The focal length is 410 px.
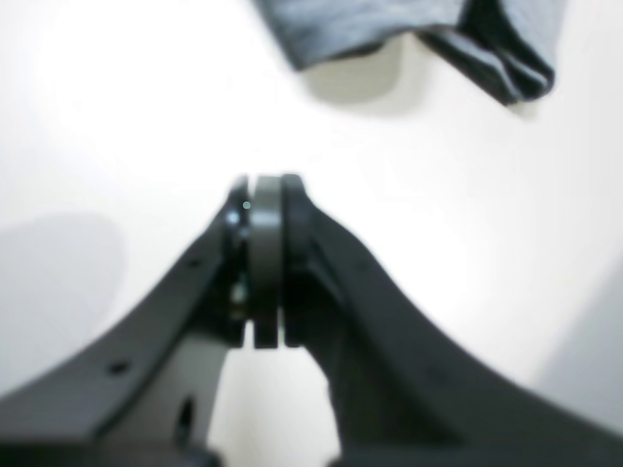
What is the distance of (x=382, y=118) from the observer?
193 mm

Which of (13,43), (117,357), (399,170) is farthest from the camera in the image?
(399,170)

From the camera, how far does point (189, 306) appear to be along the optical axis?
0.070 metres

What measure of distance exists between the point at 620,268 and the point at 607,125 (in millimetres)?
80

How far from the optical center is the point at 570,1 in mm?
245

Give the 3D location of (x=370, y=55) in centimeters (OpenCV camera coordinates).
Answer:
(2.7, -8.4, 19.5)

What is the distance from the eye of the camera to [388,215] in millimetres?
188

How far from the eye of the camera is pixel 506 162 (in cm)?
21.7

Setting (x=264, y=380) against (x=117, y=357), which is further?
(x=264, y=380)

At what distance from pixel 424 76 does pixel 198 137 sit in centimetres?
11.5

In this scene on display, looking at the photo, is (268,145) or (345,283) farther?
(268,145)

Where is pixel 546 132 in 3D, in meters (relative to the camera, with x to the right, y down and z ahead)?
(0.124, -0.054, 0.229)

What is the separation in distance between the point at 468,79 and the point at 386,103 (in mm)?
52

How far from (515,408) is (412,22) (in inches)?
7.36

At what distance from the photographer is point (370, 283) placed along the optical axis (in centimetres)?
8.0

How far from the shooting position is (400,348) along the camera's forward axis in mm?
63

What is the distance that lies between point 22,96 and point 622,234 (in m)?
0.298

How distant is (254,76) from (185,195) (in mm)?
59

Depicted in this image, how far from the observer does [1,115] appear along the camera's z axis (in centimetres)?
13.6

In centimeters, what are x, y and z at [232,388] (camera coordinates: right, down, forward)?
(-3.1, 6.0, 15.8)

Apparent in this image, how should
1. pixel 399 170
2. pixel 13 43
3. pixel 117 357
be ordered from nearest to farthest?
pixel 117 357 → pixel 13 43 → pixel 399 170

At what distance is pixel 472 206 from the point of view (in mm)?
205

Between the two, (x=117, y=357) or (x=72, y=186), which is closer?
(x=117, y=357)
